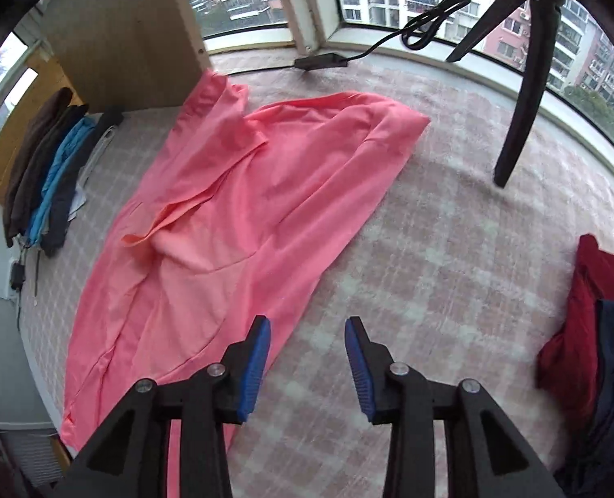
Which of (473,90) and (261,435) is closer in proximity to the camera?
(261,435)

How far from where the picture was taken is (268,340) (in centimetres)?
10.9

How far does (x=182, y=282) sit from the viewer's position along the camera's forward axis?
0.176 m

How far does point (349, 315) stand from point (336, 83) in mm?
217

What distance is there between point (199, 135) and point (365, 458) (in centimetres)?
28.9

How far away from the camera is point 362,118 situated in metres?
0.169

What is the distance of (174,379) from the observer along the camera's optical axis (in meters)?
0.150

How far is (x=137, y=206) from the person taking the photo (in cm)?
19.9

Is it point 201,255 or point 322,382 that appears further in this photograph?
point 201,255

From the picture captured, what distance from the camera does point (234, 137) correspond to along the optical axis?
18.7cm

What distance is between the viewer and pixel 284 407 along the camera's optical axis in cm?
13.5

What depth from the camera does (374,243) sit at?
0.154 metres

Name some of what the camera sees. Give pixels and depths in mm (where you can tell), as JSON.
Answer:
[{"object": "checked tablecloth", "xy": [448, 251], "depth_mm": 142}, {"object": "black tripod leg", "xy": [521, 110]}]

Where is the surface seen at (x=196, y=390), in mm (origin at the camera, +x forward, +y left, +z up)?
(61, 34, -43)

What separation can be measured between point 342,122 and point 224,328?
0.171 m

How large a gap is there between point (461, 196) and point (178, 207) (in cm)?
21.9

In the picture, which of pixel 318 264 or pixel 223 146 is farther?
pixel 223 146

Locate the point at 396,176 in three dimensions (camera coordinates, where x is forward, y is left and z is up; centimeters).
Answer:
(16.5, -6.3, 5.2)
